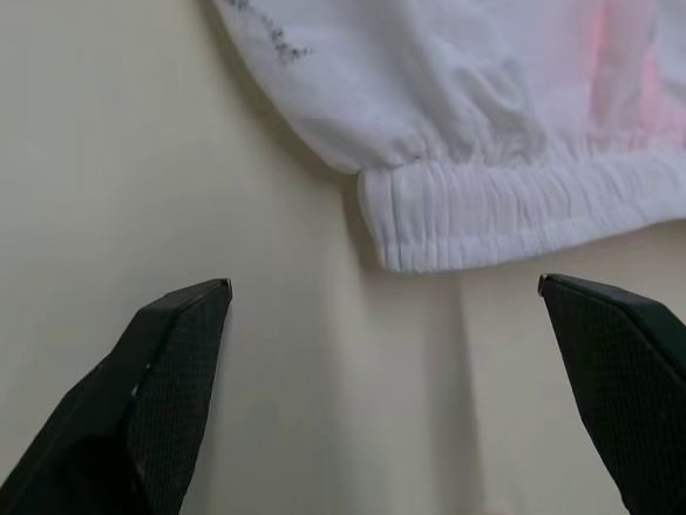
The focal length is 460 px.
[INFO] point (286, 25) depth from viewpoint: 99 mm.
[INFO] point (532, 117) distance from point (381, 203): 50 mm.
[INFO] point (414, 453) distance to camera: 127 mm.
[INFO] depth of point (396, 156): 110 mm.
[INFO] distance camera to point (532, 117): 124 mm.
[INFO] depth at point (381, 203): 114 mm.
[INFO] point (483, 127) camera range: 117 mm.
